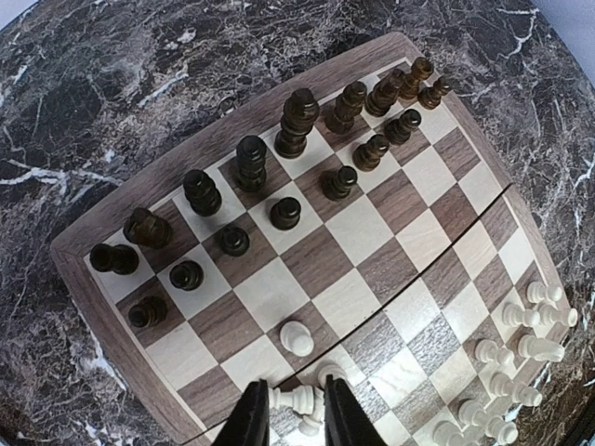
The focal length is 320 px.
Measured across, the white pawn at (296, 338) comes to 0.020 meters.
